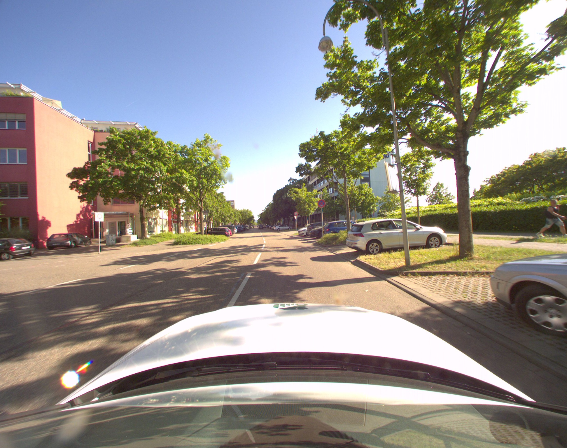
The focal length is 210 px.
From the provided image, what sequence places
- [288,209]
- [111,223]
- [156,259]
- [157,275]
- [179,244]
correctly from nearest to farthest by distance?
[157,275] → [156,259] → [179,244] → [111,223] → [288,209]

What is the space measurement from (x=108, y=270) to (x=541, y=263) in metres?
12.1

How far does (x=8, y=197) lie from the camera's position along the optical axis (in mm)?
21061

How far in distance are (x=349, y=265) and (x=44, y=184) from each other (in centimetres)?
3131

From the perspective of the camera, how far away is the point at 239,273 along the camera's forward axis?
6657mm

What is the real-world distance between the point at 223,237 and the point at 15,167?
69.6ft

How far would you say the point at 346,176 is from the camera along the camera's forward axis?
15784 mm

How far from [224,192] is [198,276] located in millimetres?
46089

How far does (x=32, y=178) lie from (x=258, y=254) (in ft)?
88.1

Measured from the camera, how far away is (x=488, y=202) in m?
17.9

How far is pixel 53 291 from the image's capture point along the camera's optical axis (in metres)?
5.61

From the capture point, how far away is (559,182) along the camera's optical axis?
65.8 feet

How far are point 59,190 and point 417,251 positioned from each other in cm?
3434

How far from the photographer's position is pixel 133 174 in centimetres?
1756

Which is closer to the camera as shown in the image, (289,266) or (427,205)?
(289,266)

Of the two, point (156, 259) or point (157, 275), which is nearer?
point (157, 275)

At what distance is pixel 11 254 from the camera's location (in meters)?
14.3

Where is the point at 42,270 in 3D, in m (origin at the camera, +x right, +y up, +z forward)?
(-10.71, -2.08, 9.26)

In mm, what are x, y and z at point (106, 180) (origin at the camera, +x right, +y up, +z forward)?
(-14789, 3395, 17342)

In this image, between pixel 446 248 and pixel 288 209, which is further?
pixel 288 209

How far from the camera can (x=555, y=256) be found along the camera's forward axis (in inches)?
116

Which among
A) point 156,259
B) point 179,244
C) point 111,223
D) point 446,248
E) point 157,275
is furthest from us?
point 111,223

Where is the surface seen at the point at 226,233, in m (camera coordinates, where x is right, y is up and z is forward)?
(-7.44, -1.25, 25.81)
